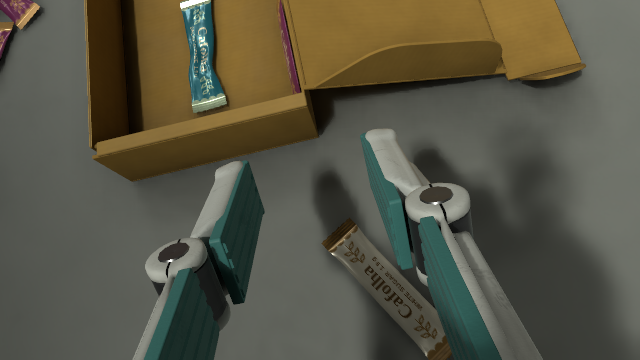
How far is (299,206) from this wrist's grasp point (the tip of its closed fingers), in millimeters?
109

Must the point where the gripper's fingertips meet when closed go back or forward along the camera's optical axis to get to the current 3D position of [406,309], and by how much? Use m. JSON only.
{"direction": "forward", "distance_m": 0.078}

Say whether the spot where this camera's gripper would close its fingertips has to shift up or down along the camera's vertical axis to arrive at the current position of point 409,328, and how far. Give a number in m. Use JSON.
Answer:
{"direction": "down", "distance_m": 0.073}

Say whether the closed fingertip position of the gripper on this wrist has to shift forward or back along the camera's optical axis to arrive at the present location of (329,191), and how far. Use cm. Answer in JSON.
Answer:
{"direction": "forward", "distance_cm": 10.9}

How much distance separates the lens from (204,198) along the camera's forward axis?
0.29 meters

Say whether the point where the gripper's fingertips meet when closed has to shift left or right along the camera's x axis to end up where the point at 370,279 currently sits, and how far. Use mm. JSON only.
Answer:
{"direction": "right", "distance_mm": 31}

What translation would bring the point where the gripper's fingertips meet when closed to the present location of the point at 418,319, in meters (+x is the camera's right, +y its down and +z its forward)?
(0.055, 0.068, 0.076)

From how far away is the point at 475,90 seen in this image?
288 mm

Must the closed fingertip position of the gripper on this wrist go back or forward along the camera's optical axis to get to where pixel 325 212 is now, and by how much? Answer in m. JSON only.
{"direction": "forward", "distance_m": 0.105}

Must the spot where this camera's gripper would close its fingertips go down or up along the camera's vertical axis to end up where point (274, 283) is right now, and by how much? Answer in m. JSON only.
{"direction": "down", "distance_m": 0.054}

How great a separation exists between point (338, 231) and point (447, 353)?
0.282ft

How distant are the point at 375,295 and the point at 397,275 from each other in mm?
16

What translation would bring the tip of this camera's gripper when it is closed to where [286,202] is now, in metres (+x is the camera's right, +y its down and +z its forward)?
(-0.017, 0.008, 0.110)

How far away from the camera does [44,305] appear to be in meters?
0.28

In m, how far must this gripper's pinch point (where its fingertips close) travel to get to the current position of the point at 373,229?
0.11

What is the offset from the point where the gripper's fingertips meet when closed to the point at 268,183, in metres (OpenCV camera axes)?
(-0.028, -0.003, 0.115)

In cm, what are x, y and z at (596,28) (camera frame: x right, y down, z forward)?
(17.0, -9.3, 28.9)

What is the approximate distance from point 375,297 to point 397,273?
1.8 centimetres

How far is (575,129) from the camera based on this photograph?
0.27m

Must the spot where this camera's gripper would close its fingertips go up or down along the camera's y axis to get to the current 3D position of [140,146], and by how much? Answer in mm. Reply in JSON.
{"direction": "up", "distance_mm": 24}
